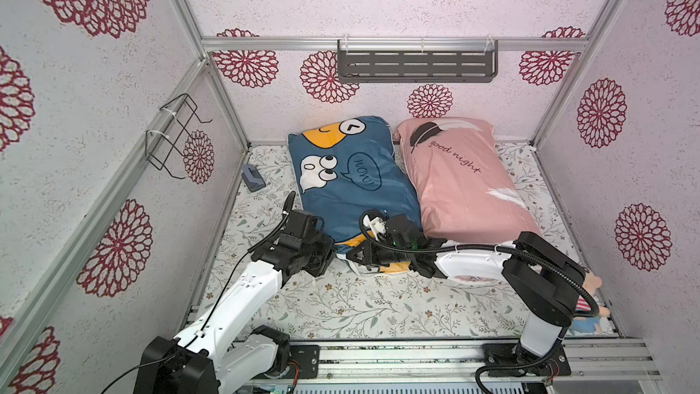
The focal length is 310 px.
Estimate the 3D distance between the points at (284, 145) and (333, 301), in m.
0.651
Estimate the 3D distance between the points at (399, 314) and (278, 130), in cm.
82.7
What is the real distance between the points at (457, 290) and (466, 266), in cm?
32.4
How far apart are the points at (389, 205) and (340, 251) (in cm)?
21.3
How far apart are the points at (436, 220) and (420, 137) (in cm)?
34.1
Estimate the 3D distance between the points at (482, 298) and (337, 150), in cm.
65.9
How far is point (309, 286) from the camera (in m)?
0.877
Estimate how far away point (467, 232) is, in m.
0.848
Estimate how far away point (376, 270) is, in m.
0.903
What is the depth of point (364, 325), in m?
0.812
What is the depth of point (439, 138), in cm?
106.3
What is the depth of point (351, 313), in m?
0.834
